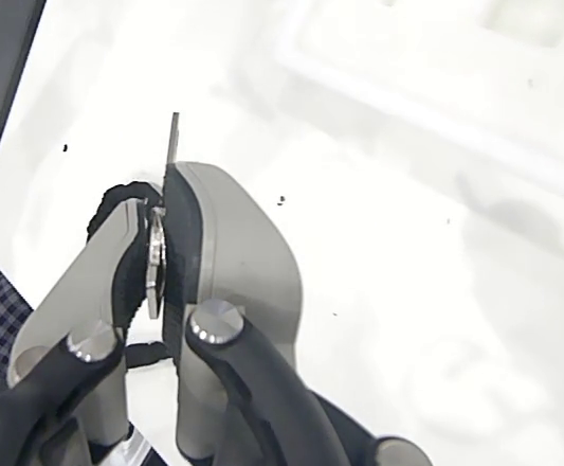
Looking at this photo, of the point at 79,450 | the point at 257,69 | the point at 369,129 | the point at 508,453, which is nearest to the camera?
the point at 79,450

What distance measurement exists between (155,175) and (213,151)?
80 mm

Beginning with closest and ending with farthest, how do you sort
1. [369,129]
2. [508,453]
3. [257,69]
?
[508,453]
[369,129]
[257,69]

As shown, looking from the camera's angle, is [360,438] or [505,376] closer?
[360,438]

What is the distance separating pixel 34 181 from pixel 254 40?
0.374 m

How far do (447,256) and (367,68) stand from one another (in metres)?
0.150

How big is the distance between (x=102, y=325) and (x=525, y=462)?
367 mm

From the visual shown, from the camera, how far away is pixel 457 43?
0.364 metres

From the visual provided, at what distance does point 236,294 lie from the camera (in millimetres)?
95

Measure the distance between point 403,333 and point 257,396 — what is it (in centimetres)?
34.8

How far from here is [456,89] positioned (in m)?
0.362

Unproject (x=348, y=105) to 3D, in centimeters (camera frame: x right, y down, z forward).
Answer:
(5.3, -10.6, 43.3)

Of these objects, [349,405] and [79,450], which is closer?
[79,450]

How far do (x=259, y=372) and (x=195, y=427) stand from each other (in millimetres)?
22

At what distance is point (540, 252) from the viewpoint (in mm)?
368

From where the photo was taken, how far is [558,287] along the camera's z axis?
1.191ft

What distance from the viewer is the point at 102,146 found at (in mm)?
579

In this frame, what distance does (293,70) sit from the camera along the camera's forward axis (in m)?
0.415

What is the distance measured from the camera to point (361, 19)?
394 millimetres

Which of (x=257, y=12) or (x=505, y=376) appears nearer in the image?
(x=505, y=376)

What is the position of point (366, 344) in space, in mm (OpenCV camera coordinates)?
(62, 87, 421)

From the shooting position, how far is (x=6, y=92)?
1.059m

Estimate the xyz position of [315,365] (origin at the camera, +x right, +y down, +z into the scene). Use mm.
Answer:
(24, 111, 440)
